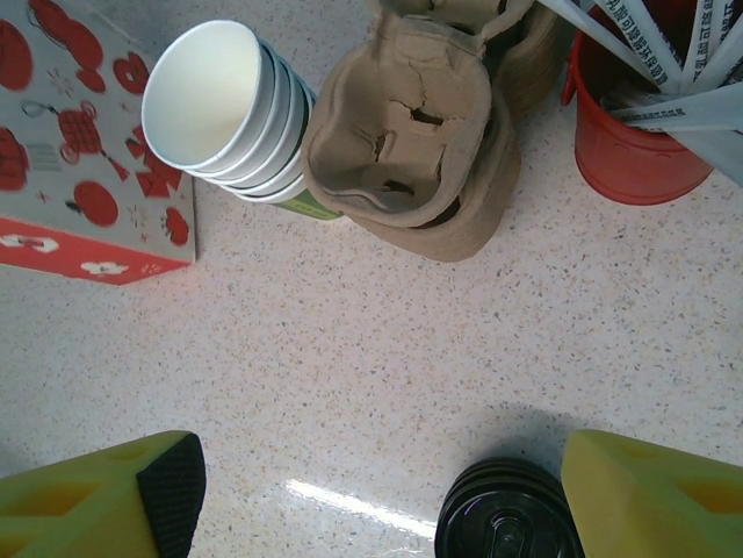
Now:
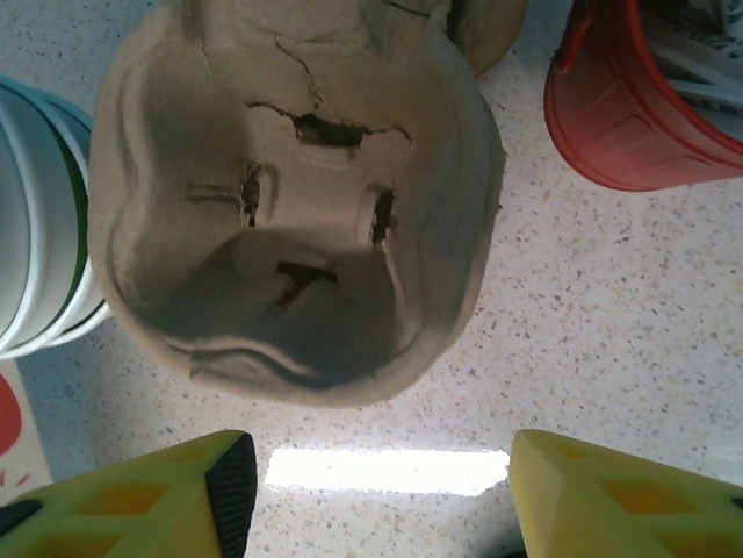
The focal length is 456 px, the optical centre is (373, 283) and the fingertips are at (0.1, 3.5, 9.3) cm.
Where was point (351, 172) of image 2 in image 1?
[433, 138]
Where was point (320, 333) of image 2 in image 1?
[397, 201]
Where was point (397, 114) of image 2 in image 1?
[460, 106]
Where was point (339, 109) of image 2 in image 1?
[434, 105]
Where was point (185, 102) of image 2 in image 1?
[362, 88]
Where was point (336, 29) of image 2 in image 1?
[435, 56]
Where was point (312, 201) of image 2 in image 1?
[410, 150]
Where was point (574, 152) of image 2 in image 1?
[589, 174]
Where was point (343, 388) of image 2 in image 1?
[400, 214]
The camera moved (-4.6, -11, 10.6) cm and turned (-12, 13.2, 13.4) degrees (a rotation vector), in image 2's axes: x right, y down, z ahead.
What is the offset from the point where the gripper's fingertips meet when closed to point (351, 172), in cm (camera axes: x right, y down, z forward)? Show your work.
Same point in image 1: (433, 138)
Lens distortion: small
With the camera's turn undone = (433, 138) rotated by (12, -13.2, -13.4) degrees = (278, 24)
Shift in y = 24 - 172 = -148 px
Pixels from centre = 24 - 283 = -259 px
Depth = (focal length × move down - pixels from centre × move ahead) / shift = (456 × (-11) - (-259) × 10.6) / (-148) = (-5016 - (-2745.4)) / (-148) = -2270.6 / (-148) = 15.3 cm
Right of the camera = (x - centre x) × depth / focal length = (351 - 373) × 15.3 / 456 = -0.7 cm
Down from the camera = (y - centre y) × depth / focal length = (172 - 283) × 15.3 / 456 = -3.7 cm
Offset = (right, down, depth) - fingertips = (-0.7, -3.7, 15.3) - (0.1, 3.5, 9.3) = (-0.8, -7.2, 6.0) cm
Would closing now pinch that exact spot? no
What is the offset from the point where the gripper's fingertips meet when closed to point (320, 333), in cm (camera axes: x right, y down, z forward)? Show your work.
Same point in image 1: (397, 201)
Lens distortion: small
With the camera's turn undone = (397, 201) rotated by (12, -13.2, -13.4) degrees = (256, 104)
Shift in y = 104 - 333 = -229 px
Pixels from centre = 104 - 283 = -179 px
Depth = (focal length × move down - pixels from centre × move ahead) / shift = (456 × (-11) - (-179) × 10.6) / (-229) = (-5016 - (-1897.4)) / (-229) = -3118.6 / (-229) = 13.6 cm
Right of the camera = (x - centre x) × depth / focal length = (320 - 373) × 13.6 / 456 = -1.6 cm
Down from the camera = (y - centre y) × depth / focal length = (333 - 283) × 13.6 / 456 = 1.5 cm
Offset = (right, down, depth) - fingertips = (-1.6, 1.5, 13.6) - (0.1, 3.5, 9.3) = (-1.7, -2.0, 4.3) cm
Would closing now pinch that exact spot? no
